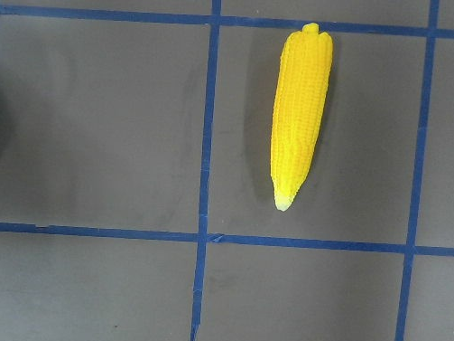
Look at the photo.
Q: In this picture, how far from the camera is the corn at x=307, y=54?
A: 408 mm
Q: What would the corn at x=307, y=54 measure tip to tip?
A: 188 mm
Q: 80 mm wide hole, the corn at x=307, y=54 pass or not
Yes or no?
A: yes
